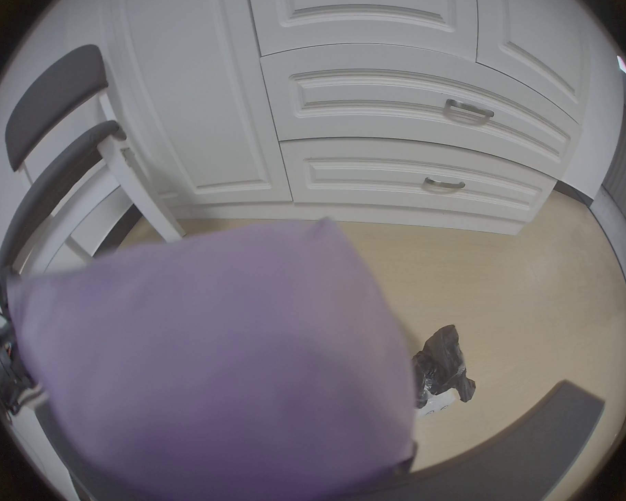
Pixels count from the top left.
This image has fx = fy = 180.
(1) Say the depth of the spot at <342, 211>. Give it in mm. Format: JSON
Solution: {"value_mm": 513}
(2) How far is the spot at <178, 188> from where the picture was taken (mm)? Format: JSON
Solution: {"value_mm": 521}
(3) Estimate the distance between the camera and the spot at <217, 171>. Give it in mm. Format: JSON
Solution: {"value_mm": 450}
(4) Which of the spot at <242, 212> and the spot at <253, 194> is at the front, depth-wise? Format: JSON
Solution: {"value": "spot at <253, 194>"}
(5) the depth at the spot at <185, 218> (mm)? Format: JSON
Solution: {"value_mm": 665}
(6) What's the depth to the spot at <268, 200> (mm)? Format: JSON
Solution: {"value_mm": 514}
